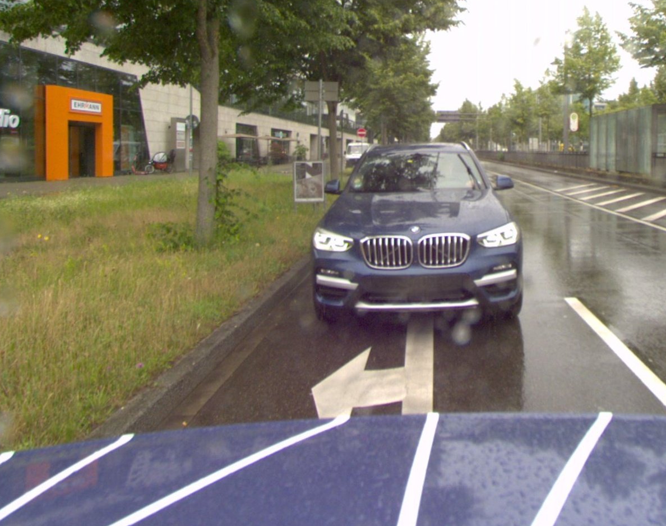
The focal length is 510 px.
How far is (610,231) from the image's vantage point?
9313 millimetres

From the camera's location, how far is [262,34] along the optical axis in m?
8.32

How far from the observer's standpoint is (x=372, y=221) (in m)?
4.62

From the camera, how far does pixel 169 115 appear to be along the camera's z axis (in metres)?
33.0

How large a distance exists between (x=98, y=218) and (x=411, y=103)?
26.5 m

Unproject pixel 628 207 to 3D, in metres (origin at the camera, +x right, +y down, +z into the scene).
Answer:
(8.00, -1.36, 12.60)

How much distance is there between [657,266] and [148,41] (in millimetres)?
7571

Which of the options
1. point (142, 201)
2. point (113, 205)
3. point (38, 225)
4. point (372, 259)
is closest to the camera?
point (372, 259)

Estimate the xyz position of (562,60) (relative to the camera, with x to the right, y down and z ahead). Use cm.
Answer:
(1216, -1053, 2405)

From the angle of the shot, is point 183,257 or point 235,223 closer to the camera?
point 183,257

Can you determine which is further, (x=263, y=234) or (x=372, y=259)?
(x=263, y=234)

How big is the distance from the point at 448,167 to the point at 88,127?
2521cm

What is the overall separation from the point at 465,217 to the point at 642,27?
45.4 feet

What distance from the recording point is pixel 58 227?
986 centimetres

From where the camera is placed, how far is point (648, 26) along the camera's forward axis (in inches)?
561

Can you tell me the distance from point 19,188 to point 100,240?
1371 centimetres

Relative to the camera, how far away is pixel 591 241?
8593 millimetres

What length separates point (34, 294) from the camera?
18.8 feet

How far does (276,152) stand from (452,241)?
159 feet

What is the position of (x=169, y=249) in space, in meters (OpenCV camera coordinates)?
(-2.27, -0.26, 8.17)

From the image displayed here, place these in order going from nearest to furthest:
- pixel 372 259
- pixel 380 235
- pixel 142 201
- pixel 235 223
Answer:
1. pixel 372 259
2. pixel 380 235
3. pixel 235 223
4. pixel 142 201

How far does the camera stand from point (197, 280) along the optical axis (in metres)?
6.16

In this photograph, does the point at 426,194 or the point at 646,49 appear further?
the point at 646,49
